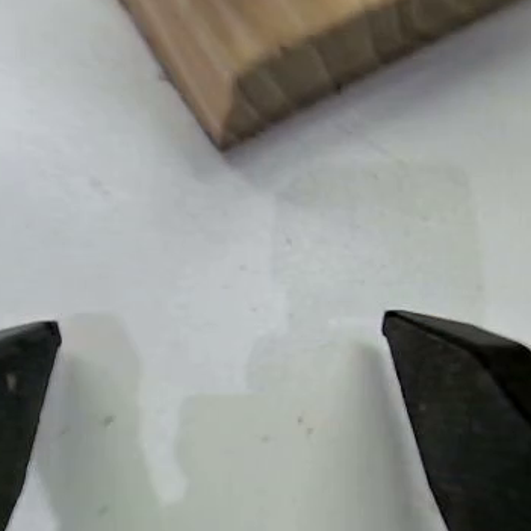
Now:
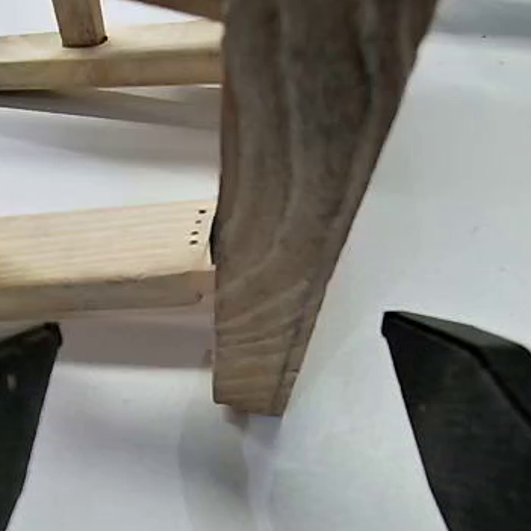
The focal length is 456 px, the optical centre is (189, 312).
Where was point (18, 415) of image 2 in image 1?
on the gripper
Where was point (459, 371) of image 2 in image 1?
on the gripper
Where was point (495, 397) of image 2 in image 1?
on the gripper
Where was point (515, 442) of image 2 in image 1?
on the gripper
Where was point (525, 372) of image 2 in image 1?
on the gripper
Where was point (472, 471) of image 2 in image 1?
on the gripper
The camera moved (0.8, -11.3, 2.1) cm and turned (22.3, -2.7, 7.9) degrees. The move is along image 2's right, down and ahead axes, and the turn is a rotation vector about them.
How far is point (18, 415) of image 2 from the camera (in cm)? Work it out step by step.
Same point in image 1: it moves with the camera, so can't triangulate
Depth by eye ≈ 8.1 cm
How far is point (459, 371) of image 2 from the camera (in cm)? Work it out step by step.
Same point in image 1: it moves with the camera, so can't triangulate
Depth by eye ≈ 7.2 cm
